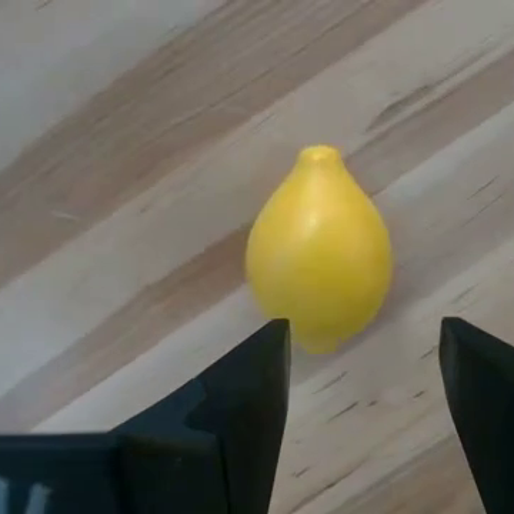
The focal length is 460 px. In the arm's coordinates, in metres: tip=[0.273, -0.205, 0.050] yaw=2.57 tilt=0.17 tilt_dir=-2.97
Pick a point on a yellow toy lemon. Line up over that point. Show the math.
Yellow toy lemon: at (320, 244)
Where the gripper would land: (345, 293)
Error right in the picture: about -0.008 m
Error up in the picture: about 0.015 m
Picture right, in the arm's axes = (cos(yaw), sin(yaw)) = (cos(2.57), sin(2.57)) = (-0.841, 0.541)
Picture up, in the arm's axes = (-sin(yaw), cos(yaw)) = (-0.541, -0.841)
Move = error right * picture right + error up * picture up = -0.008 * (-0.841, 0.541) + 0.015 * (-0.541, -0.841) = (-0.001, -0.017) m
New position = tip + move = (0.273, -0.205) + (-0.001, -0.017) = (0.272, -0.222) m
Length of the move = sqrt((-0.001)^2 + (-0.017)^2) = 0.017 m
Already lined up (within 0.02 m)? 0.017 < 0.02, so yes
